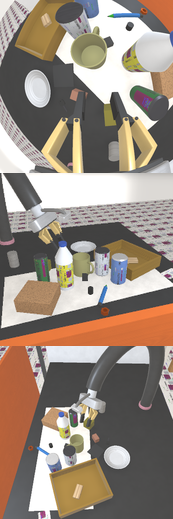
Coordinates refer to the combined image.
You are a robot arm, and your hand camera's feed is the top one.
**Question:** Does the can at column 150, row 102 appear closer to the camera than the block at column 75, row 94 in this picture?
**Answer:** Yes.

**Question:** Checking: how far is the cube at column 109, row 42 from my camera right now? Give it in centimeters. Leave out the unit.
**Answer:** 21.0

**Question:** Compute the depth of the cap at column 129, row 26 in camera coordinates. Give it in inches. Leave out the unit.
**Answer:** 7.3

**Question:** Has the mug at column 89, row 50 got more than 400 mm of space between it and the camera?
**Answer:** No.

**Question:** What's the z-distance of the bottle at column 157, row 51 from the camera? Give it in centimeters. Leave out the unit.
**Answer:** 7.3

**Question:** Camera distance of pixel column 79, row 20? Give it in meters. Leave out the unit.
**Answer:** 0.139

